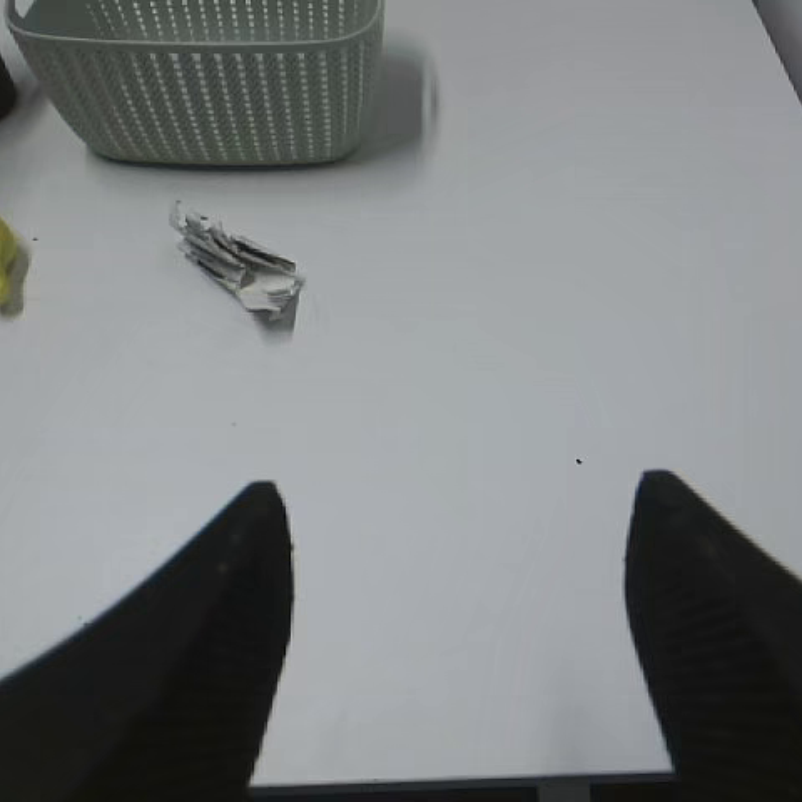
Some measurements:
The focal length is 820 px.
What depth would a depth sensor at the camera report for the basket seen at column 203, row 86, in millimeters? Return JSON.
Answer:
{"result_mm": 444}
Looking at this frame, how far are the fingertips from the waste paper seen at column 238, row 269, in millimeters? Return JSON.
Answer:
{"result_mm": 349}
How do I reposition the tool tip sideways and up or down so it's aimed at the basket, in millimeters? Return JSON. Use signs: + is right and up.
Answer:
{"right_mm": -133, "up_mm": 29}
